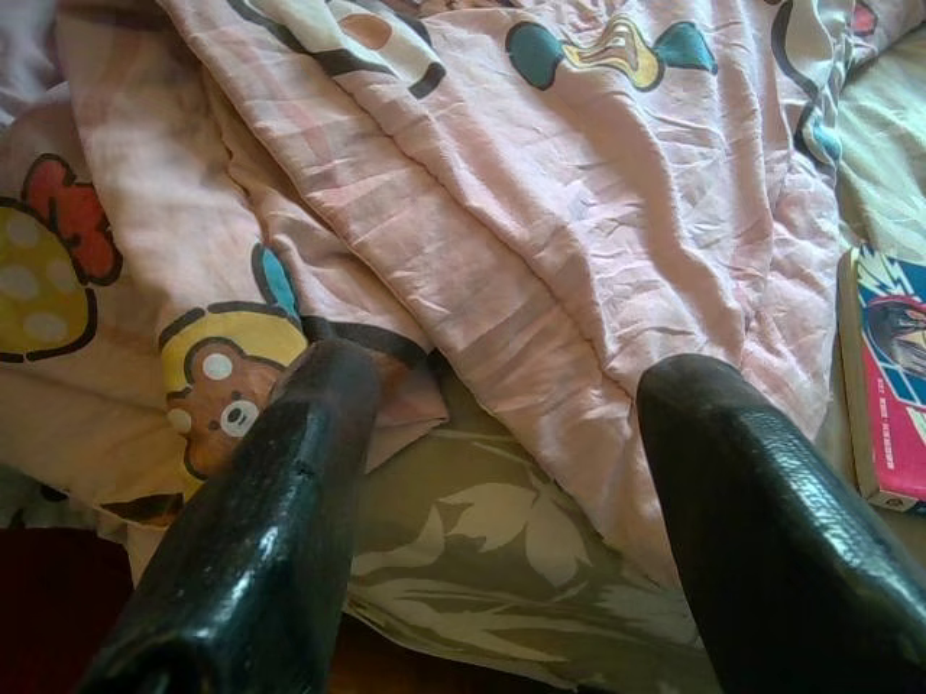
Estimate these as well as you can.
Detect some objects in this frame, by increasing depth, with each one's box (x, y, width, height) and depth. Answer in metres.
pink cartoon blanket: [0, 0, 926, 581], 0.297 m
book: [839, 246, 87, 269], 0.322 m

